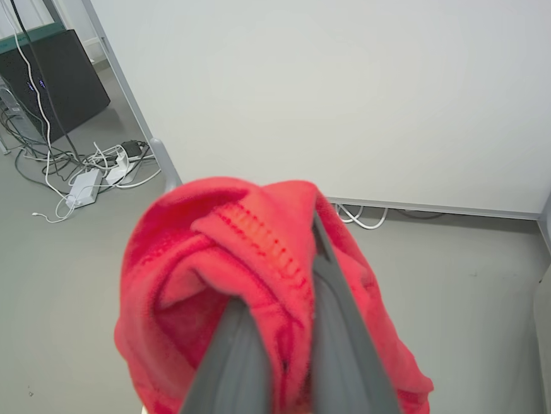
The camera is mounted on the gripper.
The direct distance between the surface at (96, 287) and the dark computer case at (50, 81) works out to 137 cm.
The direct distance between the surface at (470, 308) and the surface at (21, 165) works out to 191 cm.
The direct distance between the surface at (538, 105) and the surface at (384, 136) works out to 26 cm.
The direct distance between the surface at (113, 50) and the surface at (111, 9) works out to 9 cm.
The distance from the camera to the dark computer case at (50, 81) is 161 cm.
When the surface at (470, 308) and the surface at (113, 50) are compared by distance to the camera, the closer is the surface at (470, 308).
